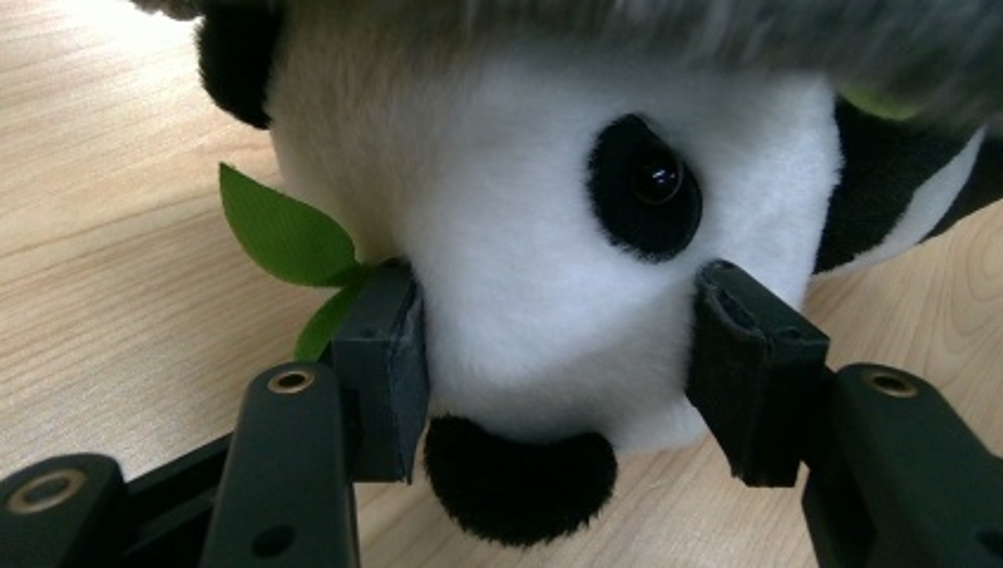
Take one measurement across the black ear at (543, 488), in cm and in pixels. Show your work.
Real size ≈ 3.0 cm
Opposite edges: (429, 475), (608, 496)
Size in pixels = √((608 − 429)² + (496 − 475)²) = 180 px
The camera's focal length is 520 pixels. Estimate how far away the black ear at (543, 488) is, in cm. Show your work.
Depth = focal length × real size / size in pixels = 520 × 3.0 / 180 = 8.7 cm
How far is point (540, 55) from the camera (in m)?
0.074
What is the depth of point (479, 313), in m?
0.077
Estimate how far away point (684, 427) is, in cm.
9.6
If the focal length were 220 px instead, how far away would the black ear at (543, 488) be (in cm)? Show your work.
Depth = focal length × real size / size in pixels = 220 × 3.0 / 180 = 3.7 cm
